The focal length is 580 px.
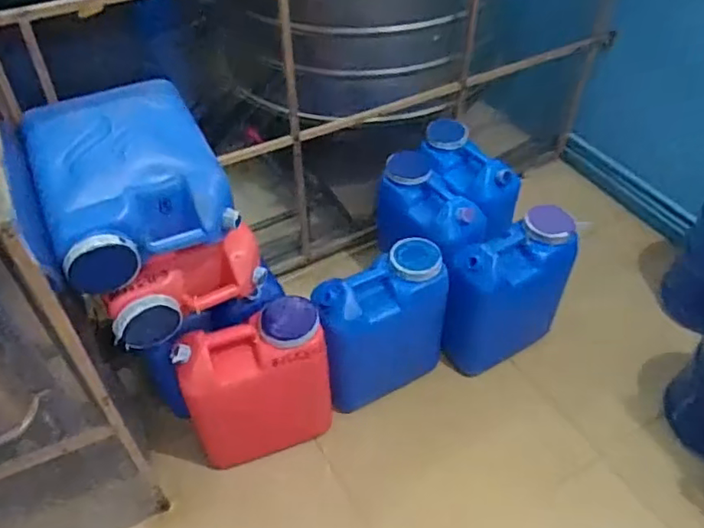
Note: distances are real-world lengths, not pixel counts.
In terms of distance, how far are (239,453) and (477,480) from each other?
615 millimetres

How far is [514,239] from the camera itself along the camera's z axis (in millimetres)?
1442

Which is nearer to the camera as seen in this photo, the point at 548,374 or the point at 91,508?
the point at 91,508

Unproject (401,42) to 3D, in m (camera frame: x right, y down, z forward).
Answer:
(0.140, -0.628, 1.657)

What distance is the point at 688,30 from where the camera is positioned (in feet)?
5.574

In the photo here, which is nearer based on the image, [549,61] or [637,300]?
[637,300]

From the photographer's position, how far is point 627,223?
6.704ft

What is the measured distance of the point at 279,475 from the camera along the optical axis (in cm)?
143.6

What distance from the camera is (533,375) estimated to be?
1.578 m

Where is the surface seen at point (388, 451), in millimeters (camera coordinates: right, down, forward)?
(95, 489, 1523)

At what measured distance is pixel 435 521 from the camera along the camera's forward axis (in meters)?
1.456

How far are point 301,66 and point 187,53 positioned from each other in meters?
0.373

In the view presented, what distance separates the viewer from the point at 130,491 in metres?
1.355

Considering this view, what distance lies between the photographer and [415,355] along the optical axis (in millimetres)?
1509

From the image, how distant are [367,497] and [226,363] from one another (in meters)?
0.534

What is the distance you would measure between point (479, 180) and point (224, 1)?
80.7cm

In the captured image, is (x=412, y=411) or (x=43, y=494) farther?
(x=412, y=411)

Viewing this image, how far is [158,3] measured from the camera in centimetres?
134.6

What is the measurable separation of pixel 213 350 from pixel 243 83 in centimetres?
70.7

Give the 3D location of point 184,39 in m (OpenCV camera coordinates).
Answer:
(-0.404, -0.543, 1.413)

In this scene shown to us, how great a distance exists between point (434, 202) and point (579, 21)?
878mm

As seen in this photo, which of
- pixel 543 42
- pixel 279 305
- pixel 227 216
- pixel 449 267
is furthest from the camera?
pixel 543 42

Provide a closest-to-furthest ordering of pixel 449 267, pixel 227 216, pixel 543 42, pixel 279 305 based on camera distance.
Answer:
1. pixel 227 216
2. pixel 279 305
3. pixel 449 267
4. pixel 543 42
